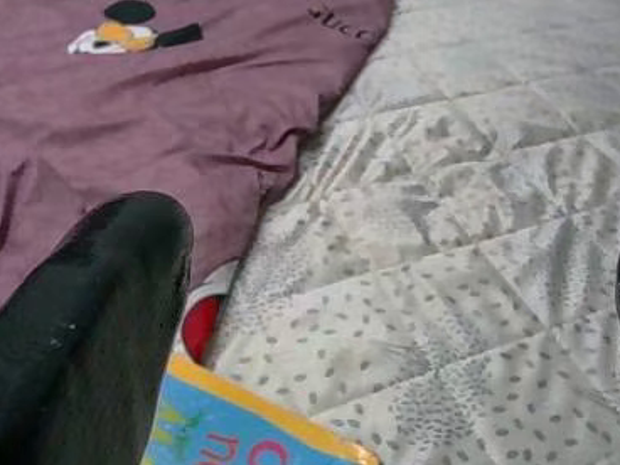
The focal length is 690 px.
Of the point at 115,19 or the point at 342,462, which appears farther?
the point at 115,19

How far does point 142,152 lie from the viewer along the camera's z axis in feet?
1.941

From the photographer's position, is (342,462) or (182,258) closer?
(182,258)

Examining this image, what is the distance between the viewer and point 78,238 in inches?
3.35

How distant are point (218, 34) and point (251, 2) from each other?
0.274 ft

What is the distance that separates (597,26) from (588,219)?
380 mm

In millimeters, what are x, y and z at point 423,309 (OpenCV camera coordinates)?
(87, 58, 514)

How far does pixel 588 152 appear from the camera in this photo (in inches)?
25.62

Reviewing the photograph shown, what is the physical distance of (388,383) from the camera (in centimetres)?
47.0

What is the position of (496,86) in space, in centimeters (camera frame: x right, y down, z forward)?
(20.5, -16.0, 72.8)

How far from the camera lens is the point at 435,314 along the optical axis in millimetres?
511

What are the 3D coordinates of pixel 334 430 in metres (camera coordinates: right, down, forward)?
(0.017, 0.129, 0.447)

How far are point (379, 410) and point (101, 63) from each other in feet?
1.518

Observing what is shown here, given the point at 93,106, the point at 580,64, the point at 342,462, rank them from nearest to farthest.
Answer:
the point at 342,462 < the point at 93,106 < the point at 580,64

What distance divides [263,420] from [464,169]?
313mm

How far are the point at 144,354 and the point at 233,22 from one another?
73.3 cm

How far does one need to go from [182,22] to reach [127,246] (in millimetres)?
741

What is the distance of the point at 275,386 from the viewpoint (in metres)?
0.469

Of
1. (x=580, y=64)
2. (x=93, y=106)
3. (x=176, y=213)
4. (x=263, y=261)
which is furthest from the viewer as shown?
(x=580, y=64)

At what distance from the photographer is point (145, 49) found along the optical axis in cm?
72.9

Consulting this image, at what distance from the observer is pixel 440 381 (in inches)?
18.54

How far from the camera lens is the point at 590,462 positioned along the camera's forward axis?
1.402 ft

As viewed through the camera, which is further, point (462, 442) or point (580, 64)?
point (580, 64)
